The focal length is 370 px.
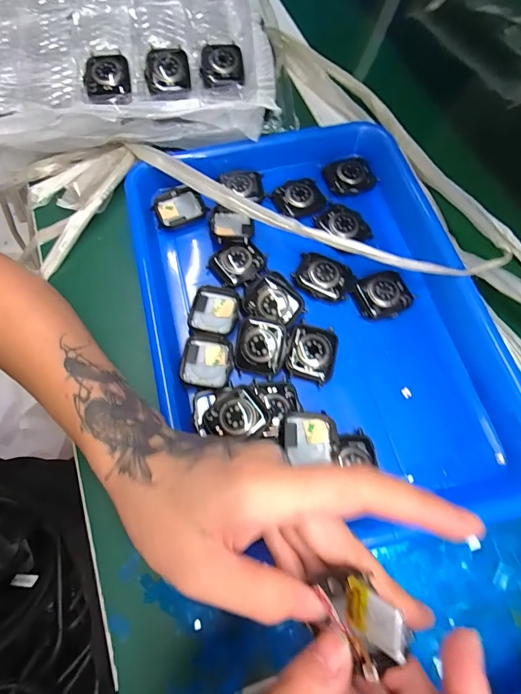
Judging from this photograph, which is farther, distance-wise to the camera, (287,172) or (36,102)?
(287,172)

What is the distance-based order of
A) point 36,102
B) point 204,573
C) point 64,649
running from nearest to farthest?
point 204,573 < point 36,102 < point 64,649

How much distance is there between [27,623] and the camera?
29.2cm

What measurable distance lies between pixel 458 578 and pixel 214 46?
1.458 ft

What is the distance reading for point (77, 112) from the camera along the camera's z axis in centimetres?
27.3

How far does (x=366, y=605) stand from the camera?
0.16 m

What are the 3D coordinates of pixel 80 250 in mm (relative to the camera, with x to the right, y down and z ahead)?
(-166, -90, 314)

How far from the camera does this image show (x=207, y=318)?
300 millimetres

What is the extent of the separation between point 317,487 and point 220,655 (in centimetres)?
16.7

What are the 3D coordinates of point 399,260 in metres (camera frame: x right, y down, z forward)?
(0.101, -0.069, 0.296)

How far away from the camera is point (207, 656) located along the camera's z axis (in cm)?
24.7

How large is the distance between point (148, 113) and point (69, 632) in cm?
44.8

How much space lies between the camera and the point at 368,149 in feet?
1.15

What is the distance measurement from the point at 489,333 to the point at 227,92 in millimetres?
282

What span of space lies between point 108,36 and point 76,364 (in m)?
0.30

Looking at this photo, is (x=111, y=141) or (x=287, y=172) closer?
(x=111, y=141)

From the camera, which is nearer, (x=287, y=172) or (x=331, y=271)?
(x=331, y=271)

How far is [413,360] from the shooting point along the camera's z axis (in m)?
0.32

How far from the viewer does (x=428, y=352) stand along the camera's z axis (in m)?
0.32

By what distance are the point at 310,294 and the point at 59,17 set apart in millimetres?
340

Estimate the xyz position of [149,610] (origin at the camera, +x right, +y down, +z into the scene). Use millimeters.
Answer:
(-75, 166, 249)

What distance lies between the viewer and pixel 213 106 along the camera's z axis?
296 millimetres

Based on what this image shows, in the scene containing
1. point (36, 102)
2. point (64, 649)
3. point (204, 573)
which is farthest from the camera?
point (64, 649)
